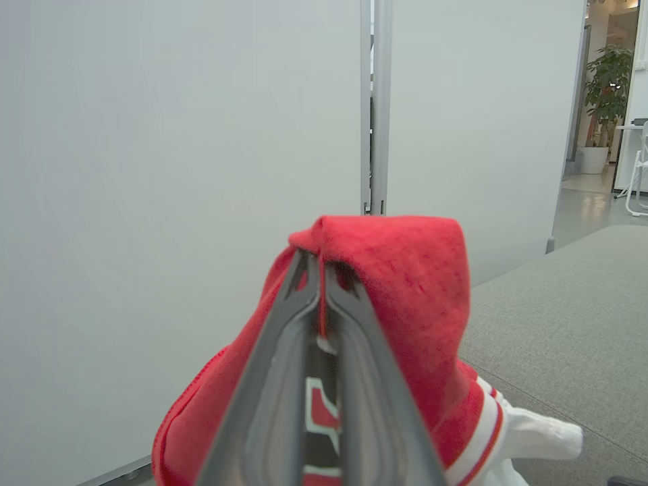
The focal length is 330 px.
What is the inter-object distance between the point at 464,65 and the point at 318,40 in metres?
0.38

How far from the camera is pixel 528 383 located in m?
0.46

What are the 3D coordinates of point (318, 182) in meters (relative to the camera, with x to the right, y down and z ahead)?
(-0.010, -0.122, 0.668)

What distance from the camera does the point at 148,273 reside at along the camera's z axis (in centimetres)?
54.4

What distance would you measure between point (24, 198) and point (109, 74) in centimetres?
20.5

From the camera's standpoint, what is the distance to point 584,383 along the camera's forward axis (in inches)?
16.88

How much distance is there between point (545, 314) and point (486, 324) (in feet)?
0.33

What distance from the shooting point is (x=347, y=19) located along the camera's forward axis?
0.58 metres

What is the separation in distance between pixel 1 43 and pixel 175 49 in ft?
0.68

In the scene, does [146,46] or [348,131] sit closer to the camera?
[146,46]

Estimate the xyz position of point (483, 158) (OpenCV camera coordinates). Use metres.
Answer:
(0.447, -0.235, 0.933)

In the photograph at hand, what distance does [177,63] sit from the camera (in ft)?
1.55

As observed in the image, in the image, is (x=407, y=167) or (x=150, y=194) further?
(x=407, y=167)

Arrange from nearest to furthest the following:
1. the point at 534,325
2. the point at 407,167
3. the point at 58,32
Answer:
the point at 58,32 < the point at 534,325 < the point at 407,167

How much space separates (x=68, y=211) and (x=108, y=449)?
447 millimetres

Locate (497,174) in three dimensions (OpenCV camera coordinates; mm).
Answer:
(516, -204, 996)

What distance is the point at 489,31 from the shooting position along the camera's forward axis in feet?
2.52

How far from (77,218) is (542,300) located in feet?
2.56

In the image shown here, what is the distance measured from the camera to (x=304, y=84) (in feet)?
1.92

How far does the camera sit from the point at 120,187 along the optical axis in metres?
0.48

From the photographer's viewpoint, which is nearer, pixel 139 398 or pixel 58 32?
pixel 58 32

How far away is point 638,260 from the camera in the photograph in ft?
2.69

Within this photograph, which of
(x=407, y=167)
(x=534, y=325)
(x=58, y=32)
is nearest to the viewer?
(x=58, y=32)
